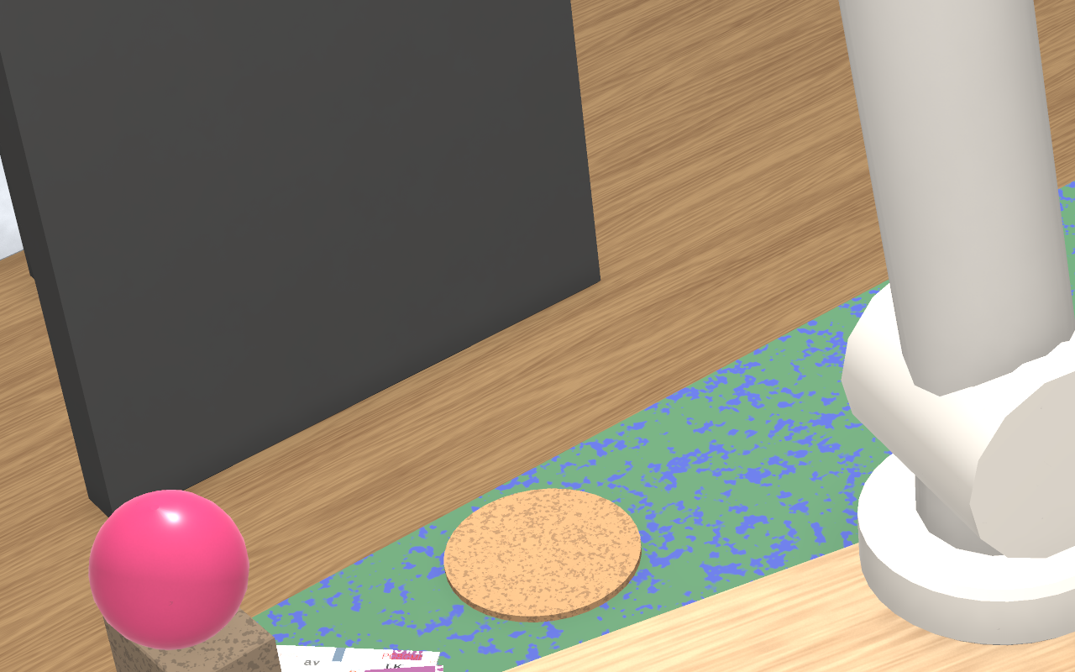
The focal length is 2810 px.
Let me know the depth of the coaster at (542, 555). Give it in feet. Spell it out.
Five feet.
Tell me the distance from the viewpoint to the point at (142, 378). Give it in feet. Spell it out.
Nine feet.
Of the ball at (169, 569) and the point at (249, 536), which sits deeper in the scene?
The point at (249, 536).
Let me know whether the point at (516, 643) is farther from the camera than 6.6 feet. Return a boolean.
False
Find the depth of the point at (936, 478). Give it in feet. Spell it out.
Four feet.
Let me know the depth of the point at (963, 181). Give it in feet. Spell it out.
Four feet.
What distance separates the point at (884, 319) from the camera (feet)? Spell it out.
Four feet.
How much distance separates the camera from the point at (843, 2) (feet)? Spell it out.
Four feet.
